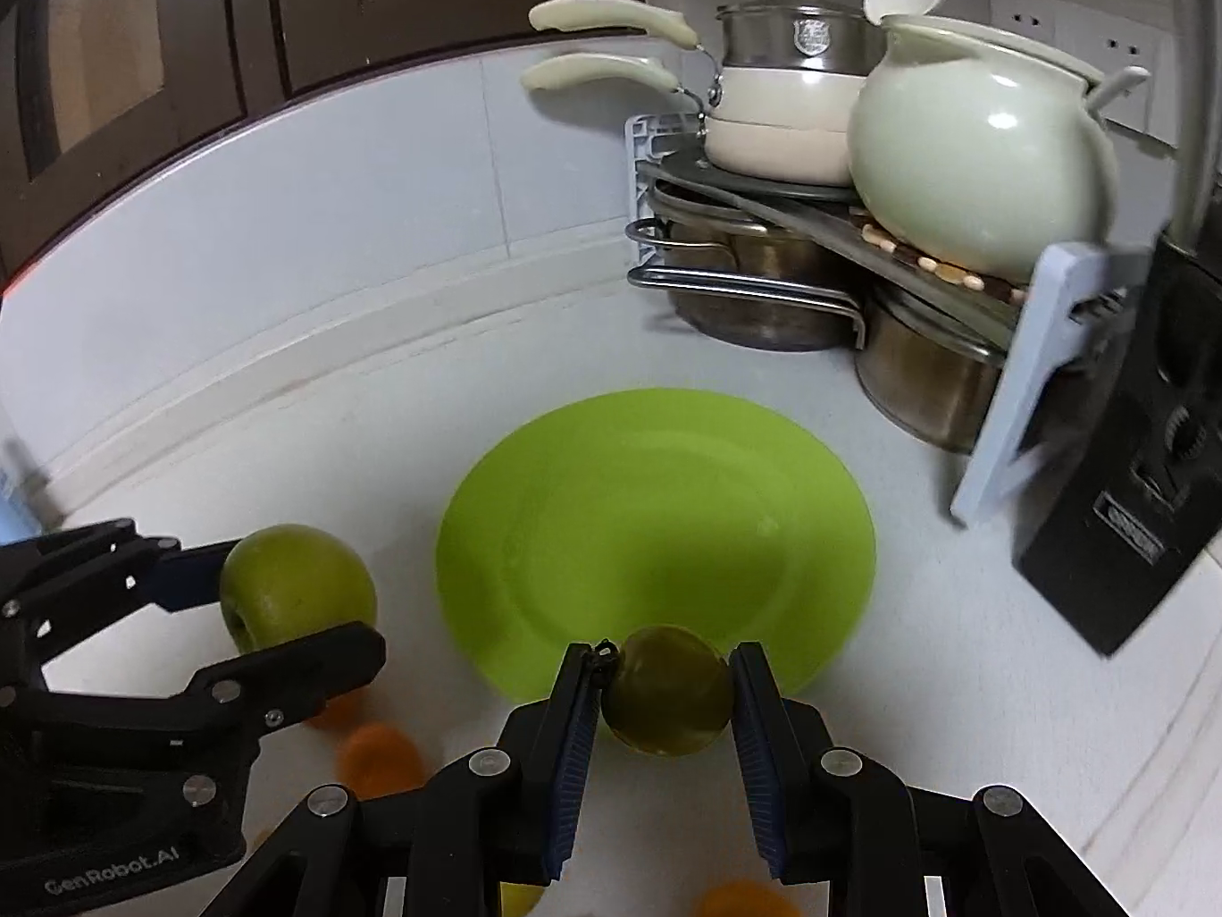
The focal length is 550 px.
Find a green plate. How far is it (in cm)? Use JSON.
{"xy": [618, 514], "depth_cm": 29.7}
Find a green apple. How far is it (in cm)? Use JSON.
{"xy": [290, 583], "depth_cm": 11.5}
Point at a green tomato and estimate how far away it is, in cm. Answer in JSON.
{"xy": [667, 700], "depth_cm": 10.4}
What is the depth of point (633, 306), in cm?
48.2
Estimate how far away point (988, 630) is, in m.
0.241
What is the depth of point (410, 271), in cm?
43.0
